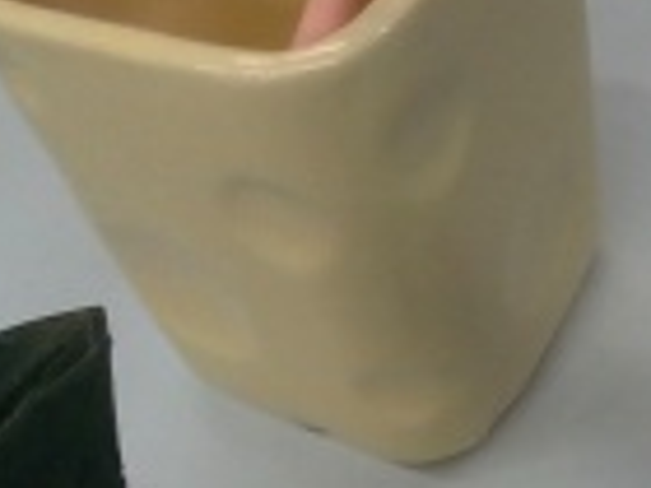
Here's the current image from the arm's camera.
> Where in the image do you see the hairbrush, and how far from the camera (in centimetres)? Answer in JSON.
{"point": null, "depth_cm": null}
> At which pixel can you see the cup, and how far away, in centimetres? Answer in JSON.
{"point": [323, 151], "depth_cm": 14.3}
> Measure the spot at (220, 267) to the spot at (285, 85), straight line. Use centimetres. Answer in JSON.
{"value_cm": 4.8}
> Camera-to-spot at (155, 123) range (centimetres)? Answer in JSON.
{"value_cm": 15.3}
